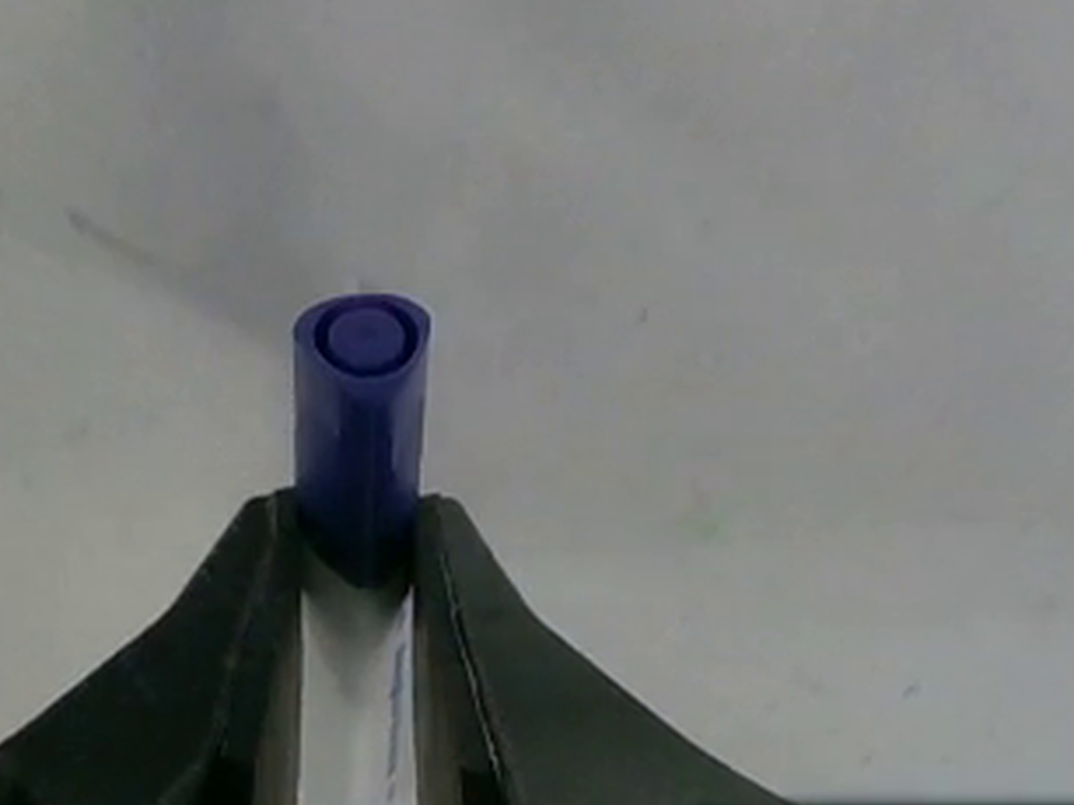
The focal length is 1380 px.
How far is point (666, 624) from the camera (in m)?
0.21
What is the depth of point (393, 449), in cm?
12.6
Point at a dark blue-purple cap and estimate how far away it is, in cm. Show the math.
Location: (358, 348)
Edge pixels: (295, 439), (421, 439)
Apparent span = 421 - 295 = 126 px
Actual span ≈ 1.2 cm
Distance from the camera = focal length * actual span / apparent span = 1380 * 1.2 / 126 = 13.1 cm
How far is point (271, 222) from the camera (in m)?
0.17
